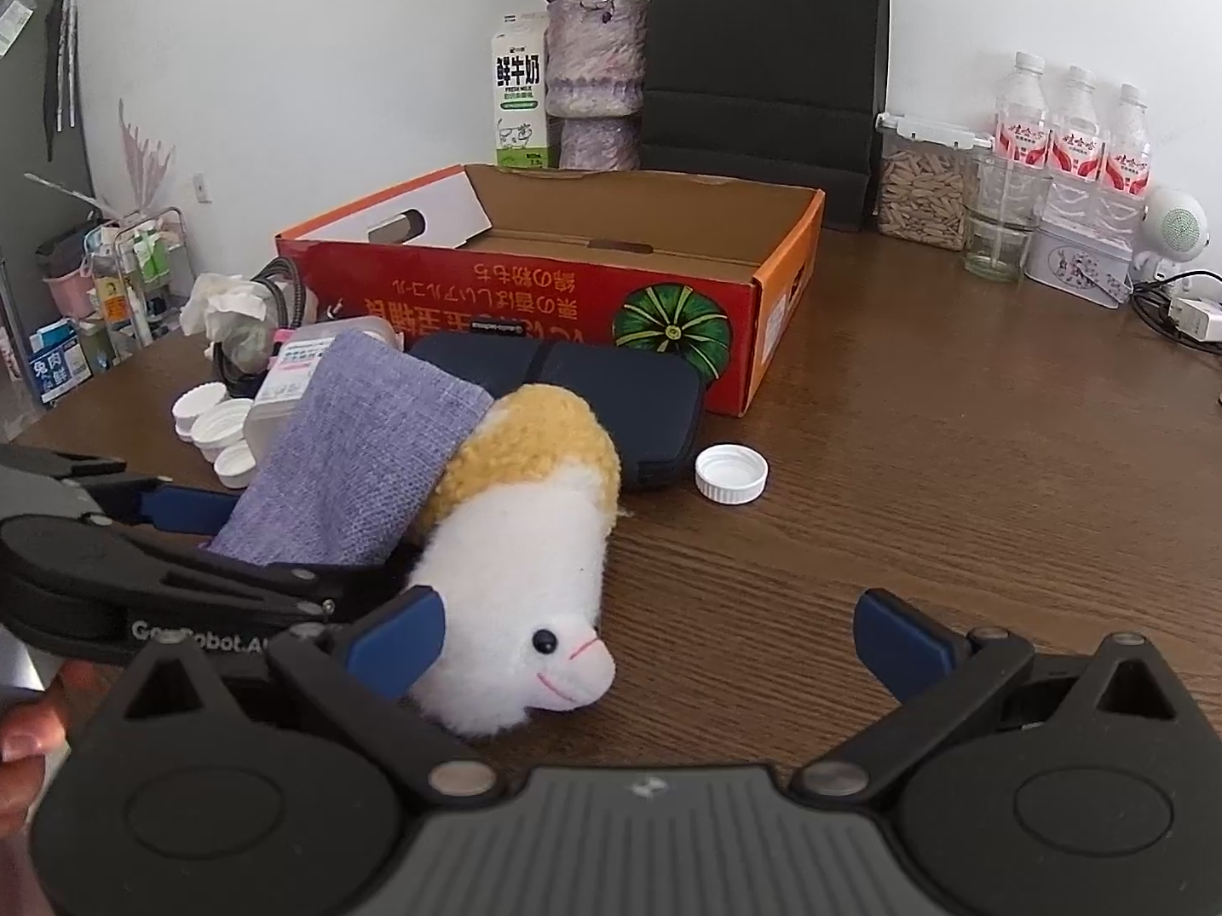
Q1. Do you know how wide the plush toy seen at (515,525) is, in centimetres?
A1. 5.5 cm

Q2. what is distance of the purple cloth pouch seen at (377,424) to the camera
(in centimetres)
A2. 20.9 cm

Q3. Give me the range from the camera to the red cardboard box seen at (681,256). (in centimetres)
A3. 50.9 cm

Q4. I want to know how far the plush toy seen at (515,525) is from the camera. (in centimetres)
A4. 17.7 cm

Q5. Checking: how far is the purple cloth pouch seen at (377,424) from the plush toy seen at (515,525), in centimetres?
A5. 7.2 cm

